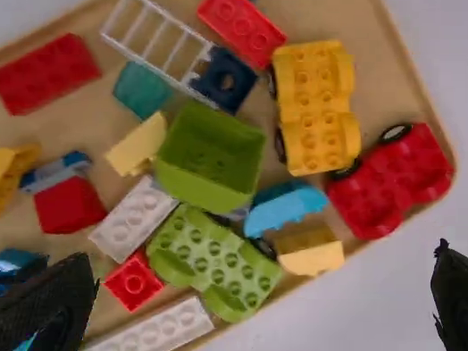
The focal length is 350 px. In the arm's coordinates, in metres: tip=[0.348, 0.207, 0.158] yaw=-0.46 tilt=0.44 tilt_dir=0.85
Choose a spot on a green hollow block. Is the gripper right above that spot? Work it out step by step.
Green hollow block: pixel (211, 154)
Where the gripper would land: (240, 193)
Offset right in the picture ≈ -0.018 m
Offset up in the picture ≈ 0.022 m
Picture right, in the arm's axes = (cos(yaw), sin(yaw)) = (cos(-0.46), sin(-0.46)) = (0.896, -0.444)
Picture up, in the arm's axes = (-sin(yaw), cos(yaw)) = (0.444, 0.896)
Move = offset right * picture right + offset up * picture up = -0.018 * (0.896, -0.444) + 0.022 * (0.444, 0.896) = (-0.006, 0.028) m
Target = tip + move = (0.348, 0.207) + (-0.006, 0.028) = (0.342, 0.235) m
Distance to move = sqrt((-0.006)^2 + 0.028^2) = 0.029 m
Lined up (within 0.02 m)? 0.029 >= 0.02, so no
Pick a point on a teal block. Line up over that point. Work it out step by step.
Teal block: pixel (286, 205)
Where the gripper would land: (240, 193)
Offset right in the picture ≈ 0.035 m
Offset up in the picture ≈ -0.016 m
Picture right, in the arm's axes = (cos(yaw), sin(yaw)) = (cos(-0.46), sin(-0.46)) = (0.896, -0.444)
Picture up, in the arm's axes = (-sin(yaw), cos(yaw)) = (0.444, 0.896)
Move = offset right * picture right + offset up * picture up = 0.035 * (0.896, -0.444) + (-0.016) * (0.444, 0.896) = (0.024, -0.030) m
Target = tip + move = (0.348, 0.207) + (0.024, -0.030) = (0.372, 0.177) m
Distance to move = sqrt(0.024^2 + (-0.030)^2) = 0.038 m
Lined up before moving (within 0.02 m)? 0.038 >= 0.02, so no
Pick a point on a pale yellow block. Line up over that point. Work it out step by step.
Pale yellow block: pixel (310, 252)
Where the gripper would land: (240, 193)
Offset right in the picture ≈ 0.053 m
Offset up in the picture ≈ -0.052 m
Picture right, in the arm's axes = (cos(yaw), sin(yaw)) = (cos(-0.46), sin(-0.46)) = (0.896, -0.444)
Picture up, in the arm's axes = (-sin(yaw), cos(yaw)) = (0.444, 0.896)
Move = offset right * picture right + offset up * picture up = 0.053 * (0.896, -0.444) + (-0.052) * (0.444, 0.896) = (0.024, -0.070) m
Target = tip + move = (0.348, 0.207) + (0.024, -0.070) = (0.372, 0.137) m
Distance to move = sqrt(0.024^2 + (-0.070)^2) = 0.074 m
Lined up before moving (within 0.02 m)? 0.074 >= 0.02, so no
